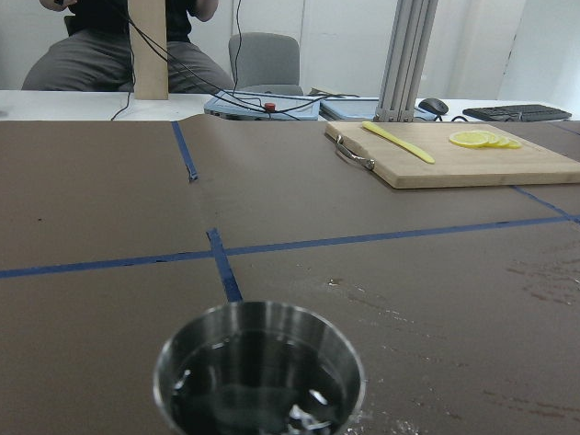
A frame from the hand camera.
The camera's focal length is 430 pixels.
What margin of depth does point (x=223, y=157) have over point (x=247, y=276) in mm?
Answer: 230
Which one is closer up, point (x=449, y=301) or point (x=91, y=112)?
Answer: point (x=449, y=301)
Measure point (x=449, y=301) to point (x=556, y=207), straight line. Give it in mm.
Answer: 281
Give the 3D distance separating point (x=91, y=112) and point (x=354, y=211). Give it in mm.
Answer: 870
What depth would a depth sensor at the camera report for point (x=354, y=211) in mm?
Answer: 452
